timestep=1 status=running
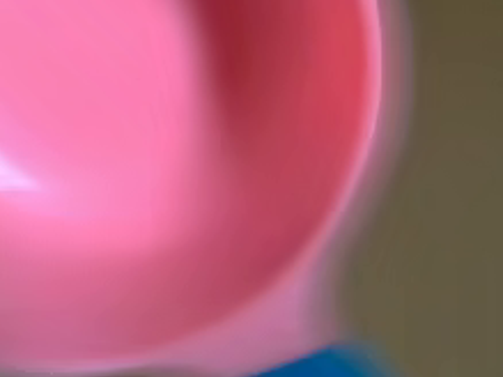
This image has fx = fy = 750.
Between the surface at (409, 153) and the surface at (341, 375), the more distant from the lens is the surface at (409, 153).
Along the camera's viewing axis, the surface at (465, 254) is 81.3cm out.
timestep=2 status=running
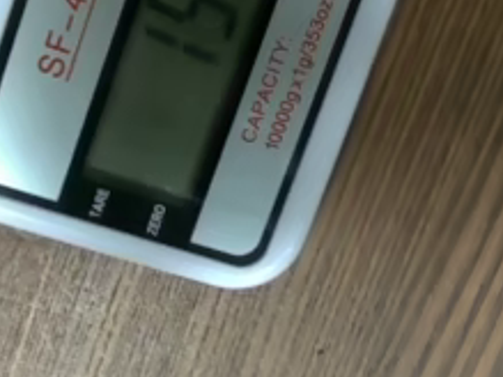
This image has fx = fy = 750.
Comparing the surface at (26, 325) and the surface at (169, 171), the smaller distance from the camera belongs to the surface at (169, 171).
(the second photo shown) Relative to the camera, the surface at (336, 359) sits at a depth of 16.3cm.
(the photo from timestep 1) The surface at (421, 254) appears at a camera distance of 82.9cm.
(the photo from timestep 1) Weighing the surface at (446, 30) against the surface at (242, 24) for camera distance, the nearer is the surface at (242, 24).
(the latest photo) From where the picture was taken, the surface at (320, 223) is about 15.6cm away.
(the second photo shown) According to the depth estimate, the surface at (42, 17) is 12.6cm from the camera.
